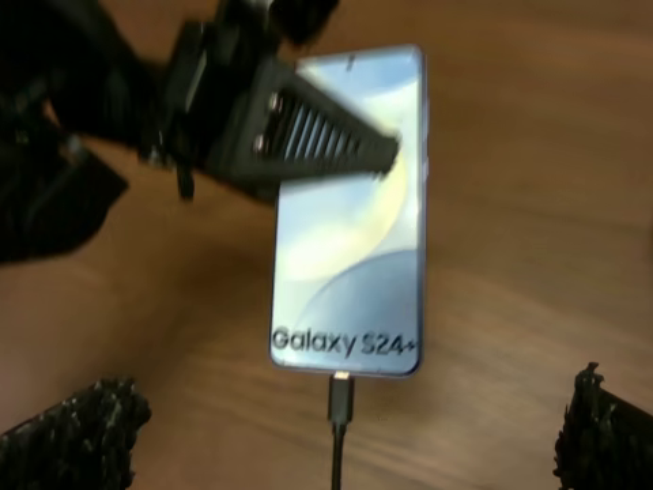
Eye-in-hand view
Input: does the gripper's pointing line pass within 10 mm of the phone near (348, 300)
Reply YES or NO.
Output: NO.
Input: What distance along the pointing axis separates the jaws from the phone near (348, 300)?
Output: ~91 mm.
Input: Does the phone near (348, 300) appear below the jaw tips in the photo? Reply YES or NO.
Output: NO.
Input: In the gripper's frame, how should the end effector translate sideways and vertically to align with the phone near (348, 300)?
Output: 3 mm left; 30 mm down.
